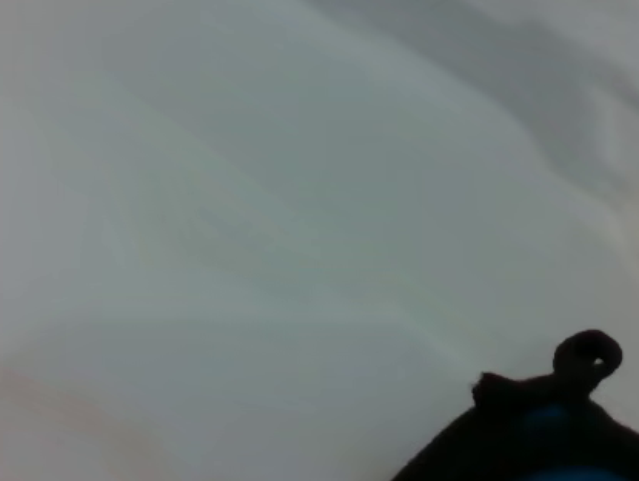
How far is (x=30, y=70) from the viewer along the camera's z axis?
22.2 centimetres

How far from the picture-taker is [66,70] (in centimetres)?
22.8

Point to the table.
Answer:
(191, 182)

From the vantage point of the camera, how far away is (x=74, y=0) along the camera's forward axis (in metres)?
0.244

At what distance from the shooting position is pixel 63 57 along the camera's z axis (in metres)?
0.230
